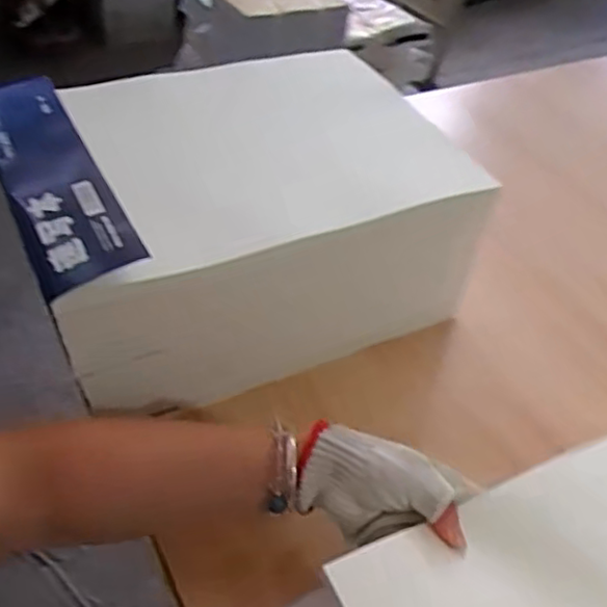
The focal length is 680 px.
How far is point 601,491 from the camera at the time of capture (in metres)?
0.486

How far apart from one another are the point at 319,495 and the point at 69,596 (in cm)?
91.8

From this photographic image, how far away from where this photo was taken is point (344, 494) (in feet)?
1.493

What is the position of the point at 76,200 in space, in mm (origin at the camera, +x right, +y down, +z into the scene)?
(-159, -72, 471)

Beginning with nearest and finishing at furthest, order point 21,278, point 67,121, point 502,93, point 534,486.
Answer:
point 534,486 → point 67,121 → point 502,93 → point 21,278

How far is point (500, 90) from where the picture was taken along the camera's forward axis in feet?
3.435

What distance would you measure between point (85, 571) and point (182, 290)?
936mm

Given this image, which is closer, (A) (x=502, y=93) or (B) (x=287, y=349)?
(B) (x=287, y=349)

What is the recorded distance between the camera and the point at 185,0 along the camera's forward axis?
1.934 metres

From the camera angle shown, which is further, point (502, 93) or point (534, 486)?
point (502, 93)

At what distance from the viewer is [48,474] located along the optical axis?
0.409 m

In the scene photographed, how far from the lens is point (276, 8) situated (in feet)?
5.724

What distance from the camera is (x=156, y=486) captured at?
0.435 metres

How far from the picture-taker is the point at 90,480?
16.53 inches

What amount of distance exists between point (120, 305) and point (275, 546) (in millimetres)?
223

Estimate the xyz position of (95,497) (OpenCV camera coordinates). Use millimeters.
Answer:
(-129, 119, 423)

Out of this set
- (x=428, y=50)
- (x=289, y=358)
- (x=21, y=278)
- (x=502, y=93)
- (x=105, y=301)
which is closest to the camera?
(x=105, y=301)

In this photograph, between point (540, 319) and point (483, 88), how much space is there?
0.512 m

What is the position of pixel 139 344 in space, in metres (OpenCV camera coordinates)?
(-0.115, 0.029, 0.477)

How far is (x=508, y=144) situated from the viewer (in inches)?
42.71

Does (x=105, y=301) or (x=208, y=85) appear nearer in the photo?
(x=105, y=301)

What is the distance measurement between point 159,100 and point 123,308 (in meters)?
0.258

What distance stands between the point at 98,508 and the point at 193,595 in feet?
0.356
